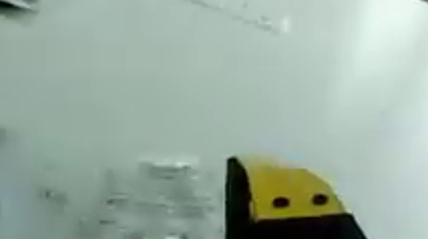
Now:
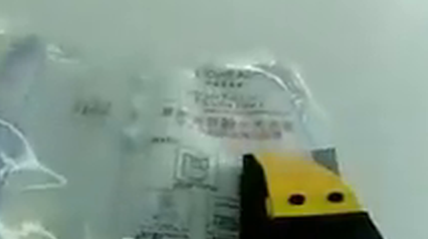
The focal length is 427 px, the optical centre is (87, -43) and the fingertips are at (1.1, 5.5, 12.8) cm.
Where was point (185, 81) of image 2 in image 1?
[131, 176]
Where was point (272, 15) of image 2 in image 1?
[208, 123]
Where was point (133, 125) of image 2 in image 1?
[85, 211]
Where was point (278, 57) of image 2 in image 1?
[215, 156]
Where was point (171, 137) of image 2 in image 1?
[116, 220]
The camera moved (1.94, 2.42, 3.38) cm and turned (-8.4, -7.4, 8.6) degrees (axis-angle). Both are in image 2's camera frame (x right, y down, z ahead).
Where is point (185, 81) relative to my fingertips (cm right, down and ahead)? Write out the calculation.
Same point in image 1: (131, 176)
Lens distortion: too large to triangulate
Depth by eye ~ 16.3 cm
Right of the camera ~ 3.9 cm
Down from the camera ~ 5.0 cm
Offset = (right, down, depth) - fingertips = (3.9, 5.0, 16.3) - (1.1, 5.5, 12.8) = (2.8, -0.5, 3.5) cm
Between the fingers? no
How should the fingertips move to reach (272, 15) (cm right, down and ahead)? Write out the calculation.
Same point in image 1: (208, 123)
Lens distortion: too large to triangulate
Depth by eye ~ 20.8 cm
Right of the camera ~ 9.7 cm
Down from the camera ~ 3.0 cm
Offset = (right, down, depth) - fingertips = (9.7, 3.0, 20.8) - (1.1, 5.5, 12.8) = (8.6, -2.5, 8.0) cm
Between the fingers? no
